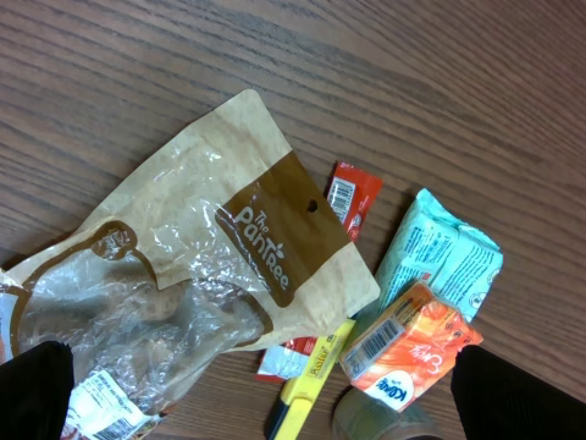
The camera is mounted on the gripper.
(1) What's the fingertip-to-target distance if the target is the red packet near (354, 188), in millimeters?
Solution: I estimate 170 mm.
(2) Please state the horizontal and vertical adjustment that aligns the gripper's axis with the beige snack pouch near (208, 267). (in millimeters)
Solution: Shift 32 mm left and 45 mm down.
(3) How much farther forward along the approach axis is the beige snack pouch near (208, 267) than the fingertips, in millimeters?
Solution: Close to 117 mm.
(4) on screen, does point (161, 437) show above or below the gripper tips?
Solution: In the picture, point (161, 437) is below the gripper tips.
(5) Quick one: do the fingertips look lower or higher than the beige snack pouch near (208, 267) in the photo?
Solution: The fingertips are lower in the photo.
